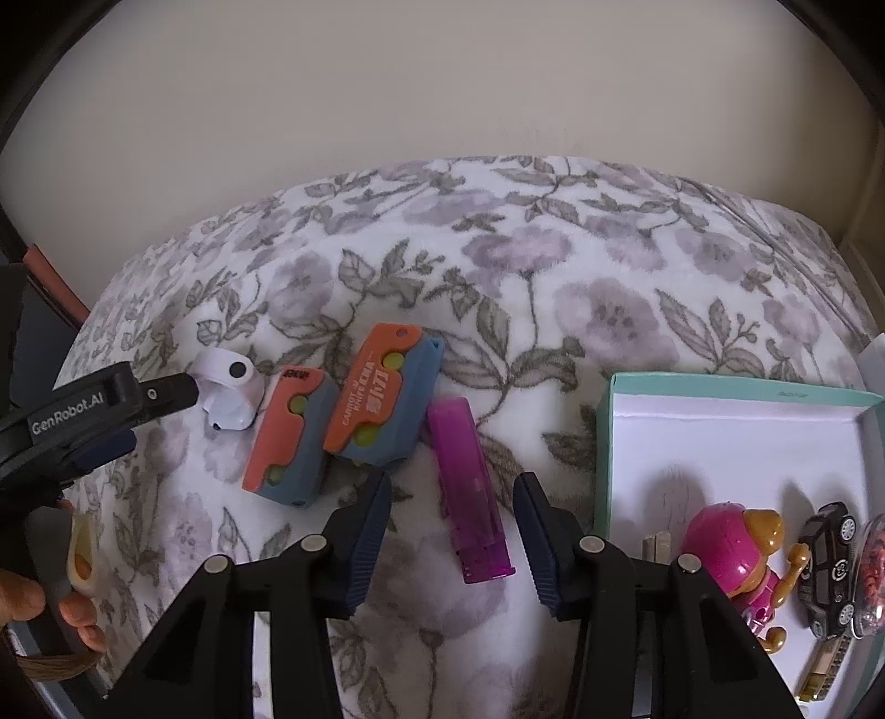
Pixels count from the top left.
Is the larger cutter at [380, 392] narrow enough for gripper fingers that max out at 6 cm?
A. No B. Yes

B.

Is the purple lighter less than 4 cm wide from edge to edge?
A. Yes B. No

A.

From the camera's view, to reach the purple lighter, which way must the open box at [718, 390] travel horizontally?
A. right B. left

B.

